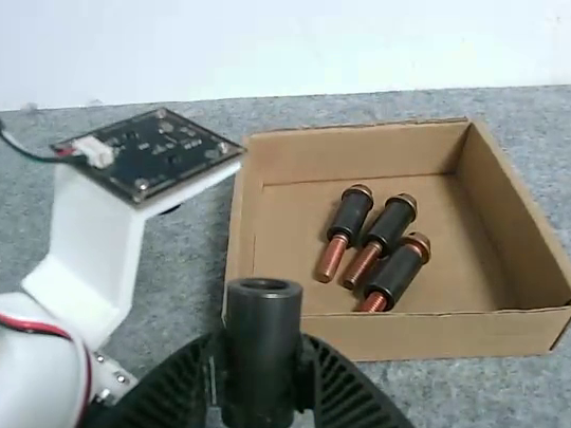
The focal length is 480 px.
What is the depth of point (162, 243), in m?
0.307
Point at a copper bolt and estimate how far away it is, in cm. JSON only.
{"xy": [333, 253], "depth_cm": 27.5}
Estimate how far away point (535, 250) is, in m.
0.242
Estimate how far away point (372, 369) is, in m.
0.230
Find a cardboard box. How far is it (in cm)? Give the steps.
Pixel: (498, 291)
Opposite edges: (228, 246), (553, 234)
Apparent size = √((553 - 228)² + (246 - 234)²) = 325 px
Actual size ≈ 16.0 cm
Distance = focal length × actual size / apparent size = 480 × 16.0 / 325 = 23.6 cm
